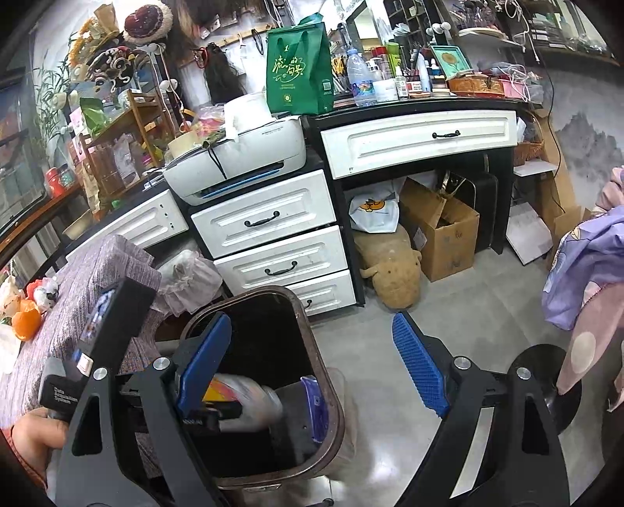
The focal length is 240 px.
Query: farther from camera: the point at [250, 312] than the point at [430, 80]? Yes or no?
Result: No.
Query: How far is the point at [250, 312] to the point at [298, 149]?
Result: Approx. 17.0 in.
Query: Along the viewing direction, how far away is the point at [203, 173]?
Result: Approx. 22.9 in.
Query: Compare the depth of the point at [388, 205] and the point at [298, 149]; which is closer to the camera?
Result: The point at [298, 149].
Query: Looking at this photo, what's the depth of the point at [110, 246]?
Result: Approx. 13.7 in.
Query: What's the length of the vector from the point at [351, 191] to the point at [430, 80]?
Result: Approx. 25.2 in.
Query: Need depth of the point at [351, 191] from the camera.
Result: Approx. 40.6 in.
